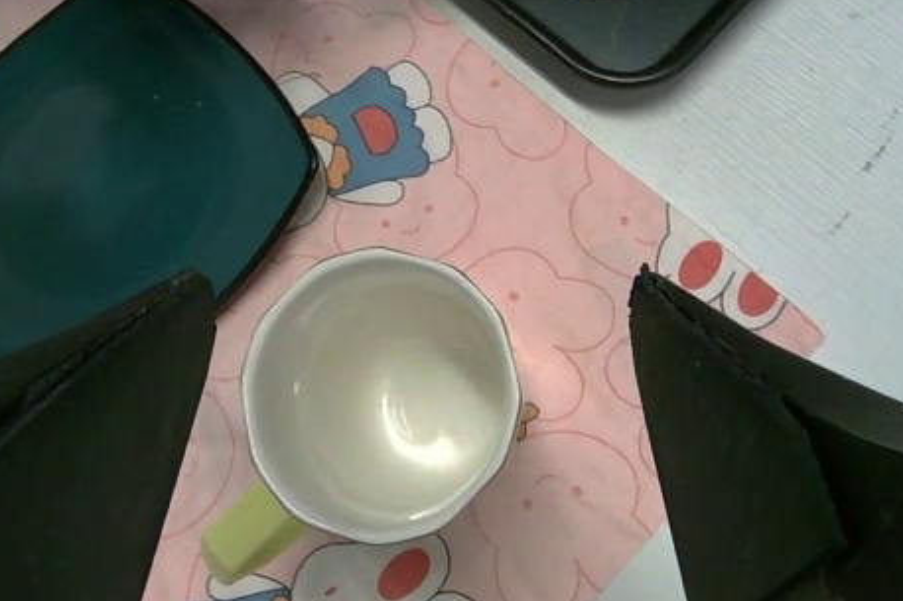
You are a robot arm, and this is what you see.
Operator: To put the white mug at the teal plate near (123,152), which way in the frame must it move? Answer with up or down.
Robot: up
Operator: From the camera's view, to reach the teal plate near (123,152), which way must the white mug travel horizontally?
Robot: left
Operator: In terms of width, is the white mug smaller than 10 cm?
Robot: yep
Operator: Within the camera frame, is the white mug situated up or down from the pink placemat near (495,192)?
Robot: down
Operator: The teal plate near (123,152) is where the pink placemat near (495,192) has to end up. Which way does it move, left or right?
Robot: left
